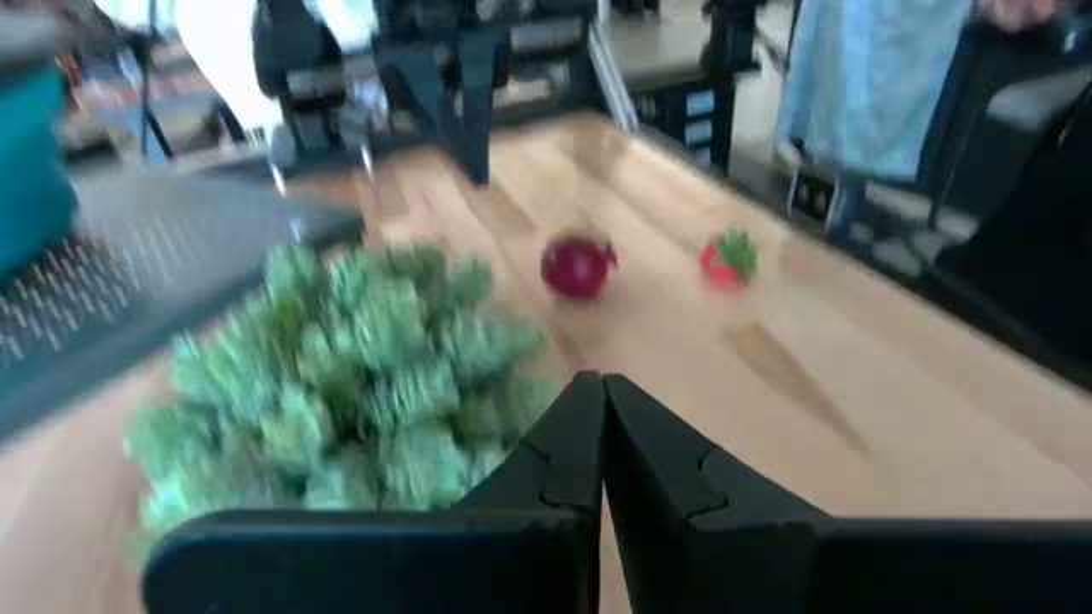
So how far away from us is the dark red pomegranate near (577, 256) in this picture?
40.0 centimetres
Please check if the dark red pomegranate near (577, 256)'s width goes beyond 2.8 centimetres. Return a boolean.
True
